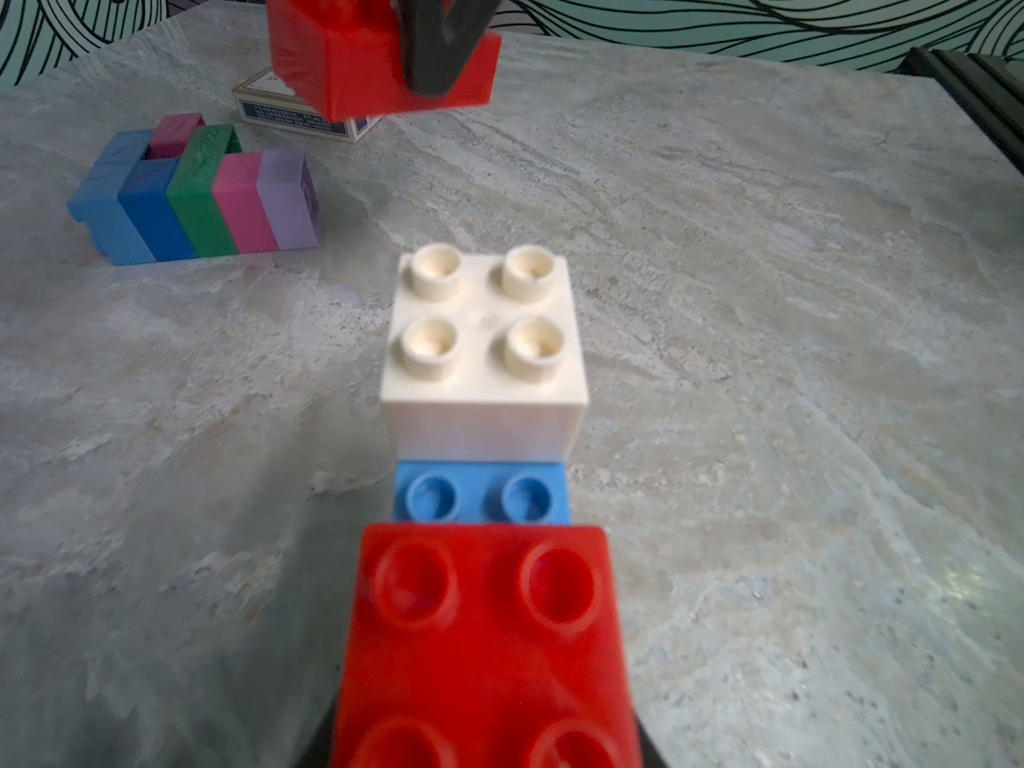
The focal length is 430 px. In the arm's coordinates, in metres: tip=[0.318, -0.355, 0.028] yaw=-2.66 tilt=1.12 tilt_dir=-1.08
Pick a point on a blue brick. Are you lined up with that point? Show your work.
Blue brick: pixel (142, 196)
Where the gripper would land if lowered vertically: (475, 655)
Error right in the picture ≈ -0.146 m
Error up in the picture ≈ 0.163 m
Picture right, in the arm's axes = (cos(yaw), sin(yaw)) = (cos(-2.66), sin(-2.66)) = (-0.886, -0.463)
Picture up, in the arm's axes = (-sin(yaw), cos(yaw)) = (0.463, -0.886)
Move = error right · picture right + error up · picture up = -0.146 · (-0.886, -0.463) + 0.163 · (0.463, -0.886) = (0.205, -0.077) m
Goal = tip + move = (0.318, -0.355) + (0.205, -0.077) = (0.523, -0.432) m
Length of the move = √(0.205² + (-0.077)²) = 0.219 m
Lined up (within 0.02 m)? 0.219 ≥ 0.02, so no
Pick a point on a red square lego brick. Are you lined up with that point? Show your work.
Red square lego brick: pixel (526, 713)
Where the gripper would land if lowered vertically: (475, 655)
Error right in the picture ≈ 0.006 m
Error up in the picture ≈ -0.016 m
Picture right, in the arm's axes = (cos(yaw), sin(yaw)) = (cos(-2.66), sin(-2.66)) = (-0.886, -0.463)
Picture up, in the arm's axes = (-sin(yaw), cos(yaw)) = (0.463, -0.886)
Move = error right · picture right + error up · picture up = 0.006 · (-0.886, -0.463) + (-0.016) · (0.463, -0.886) = (-0.013, 0.011) m
Goal = tip + move = (0.318, -0.355) + (-0.013, 0.011) = (0.305, -0.344) m
Length of the move = √((-0.013)² + 0.011²) = 0.017 m
Lined up (within 0.02 m)? 0.017 < 0.02, so yes
